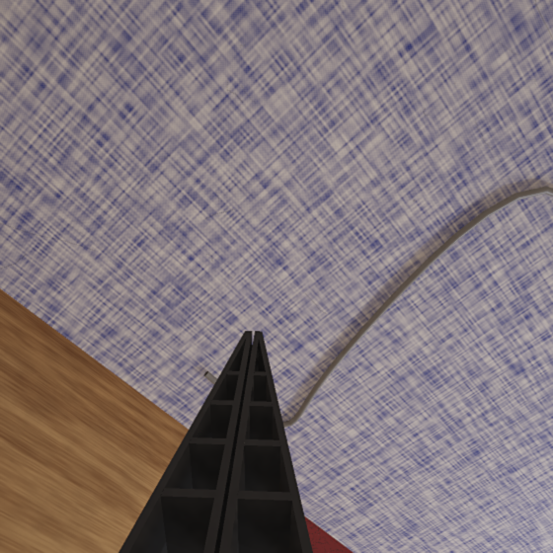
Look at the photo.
With 4 cm more along my pointing direction, would I still be short of the spot at pixel column 91, row 40? yes
gap between jaw tips and the spot at pixel column 11, row 175? No need to be exact. Roughly 15 cm.
Up-down offset from the TCP line to the spot at pixel column 91, row 40, per the wrist camera? No need to be exact. Roughly 12 cm up.
Along the approach direction, how far must the gripper still advance to reach the spot at pixel column 220, row 252? No need to be exact. Close to 7 cm.
In the image from the wrist camera, what shift lines the gripper up on the spot at pixel column 220, row 252? No need to be exact. Translate 2 cm to the left and 2 cm up.
